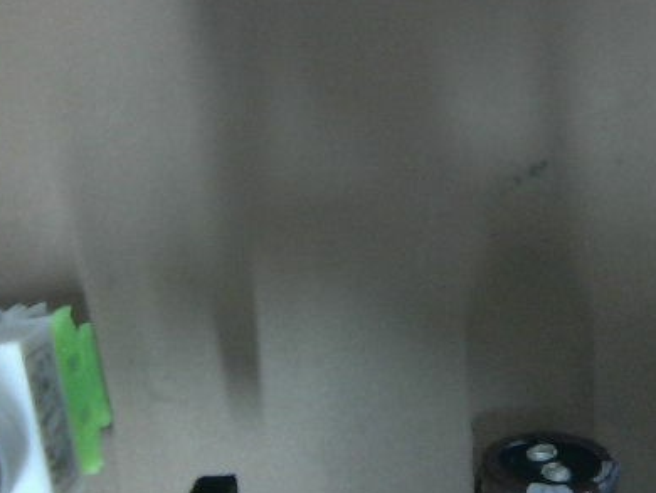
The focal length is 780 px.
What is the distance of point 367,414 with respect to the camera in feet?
0.634

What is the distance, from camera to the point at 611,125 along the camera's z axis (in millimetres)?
175

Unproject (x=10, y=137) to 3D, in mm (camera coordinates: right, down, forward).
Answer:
(-72, -25, 186)

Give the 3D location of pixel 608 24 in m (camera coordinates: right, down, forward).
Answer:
(0.064, -0.051, 0.171)

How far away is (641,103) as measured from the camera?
17.4cm

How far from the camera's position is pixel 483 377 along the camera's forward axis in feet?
0.623

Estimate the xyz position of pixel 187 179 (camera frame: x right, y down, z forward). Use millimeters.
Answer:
(-32, -16, 185)

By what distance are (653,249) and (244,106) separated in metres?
0.103

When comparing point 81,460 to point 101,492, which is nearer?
point 81,460

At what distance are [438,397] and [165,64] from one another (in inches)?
4.01

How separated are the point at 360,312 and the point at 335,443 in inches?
1.33

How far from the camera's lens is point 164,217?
0.615 feet

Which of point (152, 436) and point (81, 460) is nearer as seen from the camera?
point (81, 460)

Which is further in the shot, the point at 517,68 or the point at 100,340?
the point at 100,340

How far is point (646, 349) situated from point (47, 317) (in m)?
0.139

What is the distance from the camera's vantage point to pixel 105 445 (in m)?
0.200

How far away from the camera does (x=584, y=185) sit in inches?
7.02

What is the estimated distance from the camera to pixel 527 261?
0.183 meters

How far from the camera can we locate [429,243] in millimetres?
184

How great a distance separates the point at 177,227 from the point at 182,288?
0.015 meters
